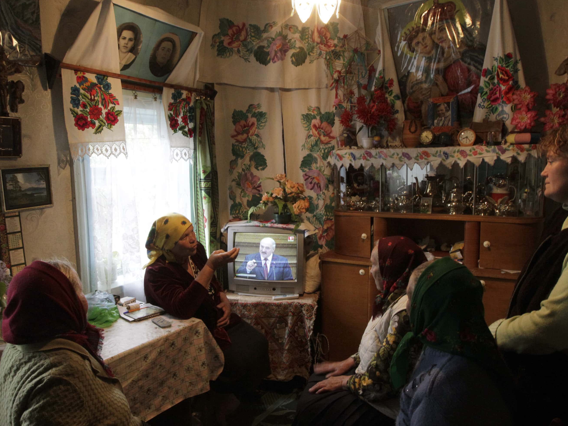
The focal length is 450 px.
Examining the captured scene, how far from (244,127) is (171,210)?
2.83 feet

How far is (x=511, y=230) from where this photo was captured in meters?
2.60

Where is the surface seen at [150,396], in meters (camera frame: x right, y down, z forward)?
(-0.59, 0.81, 1.96)

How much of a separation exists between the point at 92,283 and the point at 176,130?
113 centimetres

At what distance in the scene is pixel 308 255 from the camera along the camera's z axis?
10.8 ft

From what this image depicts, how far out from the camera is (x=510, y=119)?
2.71m

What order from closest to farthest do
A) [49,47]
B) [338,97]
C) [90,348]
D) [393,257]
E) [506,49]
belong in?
[90,348] < [393,257] < [49,47] < [506,49] < [338,97]

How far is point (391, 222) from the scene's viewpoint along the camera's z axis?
10.1 feet

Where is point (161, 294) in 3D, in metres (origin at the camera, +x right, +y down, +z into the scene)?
(-0.64, 0.43, 2.35)

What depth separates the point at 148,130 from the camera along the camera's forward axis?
2948 mm

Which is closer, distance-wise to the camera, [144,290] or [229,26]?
[144,290]

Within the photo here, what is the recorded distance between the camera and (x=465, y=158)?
105 inches

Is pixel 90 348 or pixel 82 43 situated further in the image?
pixel 82 43

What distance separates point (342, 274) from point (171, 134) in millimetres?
1476

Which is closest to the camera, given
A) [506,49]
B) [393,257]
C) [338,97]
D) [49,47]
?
[393,257]

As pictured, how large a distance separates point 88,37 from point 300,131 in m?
1.56

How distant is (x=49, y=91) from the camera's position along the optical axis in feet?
7.64

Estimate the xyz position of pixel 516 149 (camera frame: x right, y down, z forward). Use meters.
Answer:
(1.29, -0.35, 2.53)

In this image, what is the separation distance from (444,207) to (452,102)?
67 cm

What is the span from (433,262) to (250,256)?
6.34 ft

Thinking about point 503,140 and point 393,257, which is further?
point 503,140

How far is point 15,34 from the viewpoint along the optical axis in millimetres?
2104

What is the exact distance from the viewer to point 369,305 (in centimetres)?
294
